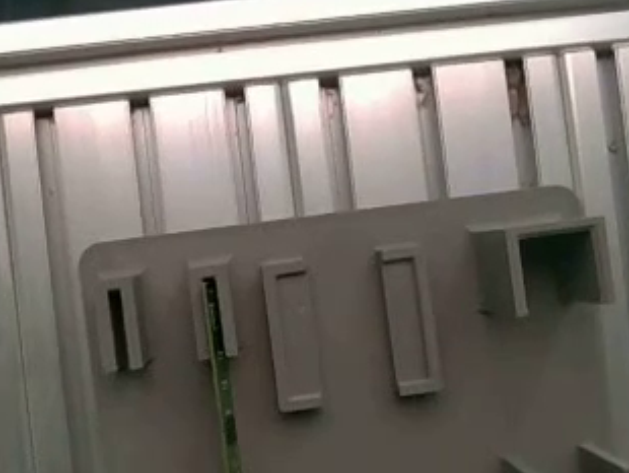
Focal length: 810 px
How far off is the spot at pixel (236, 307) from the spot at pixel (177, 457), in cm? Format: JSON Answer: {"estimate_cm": 6.5}
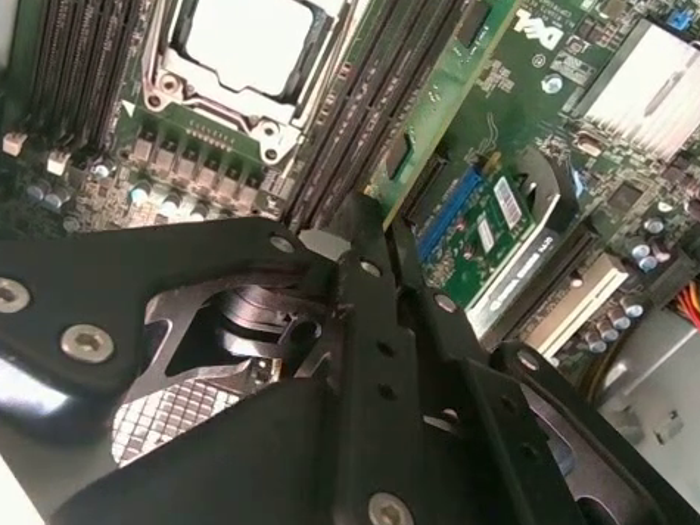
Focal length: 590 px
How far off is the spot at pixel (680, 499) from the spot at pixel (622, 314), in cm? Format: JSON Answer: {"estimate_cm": 21.7}
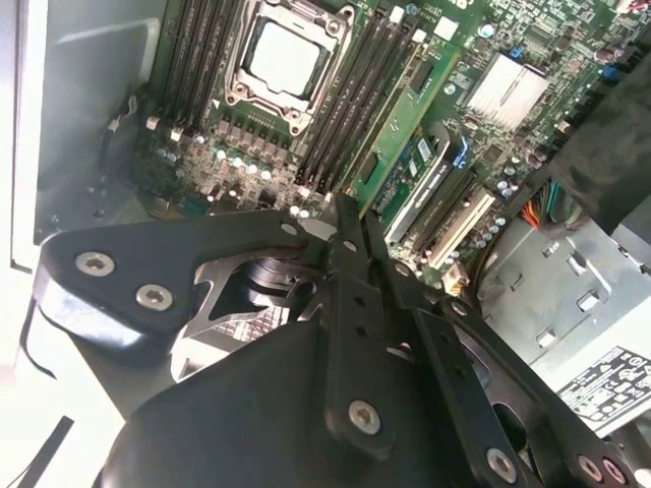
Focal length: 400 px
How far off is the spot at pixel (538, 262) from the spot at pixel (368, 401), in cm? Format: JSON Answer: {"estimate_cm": 29.4}
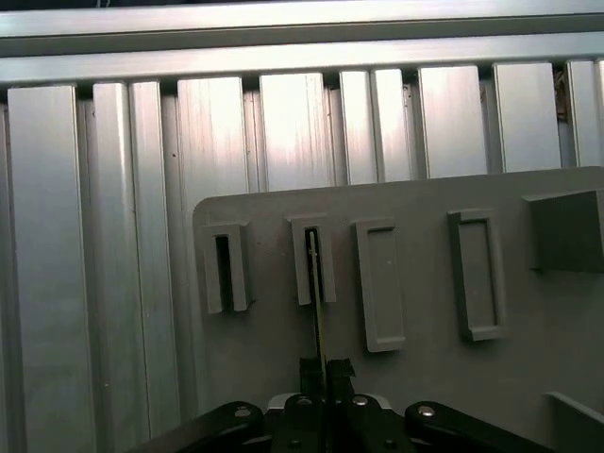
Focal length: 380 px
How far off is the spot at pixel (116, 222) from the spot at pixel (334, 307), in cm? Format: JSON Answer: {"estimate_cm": 11.1}
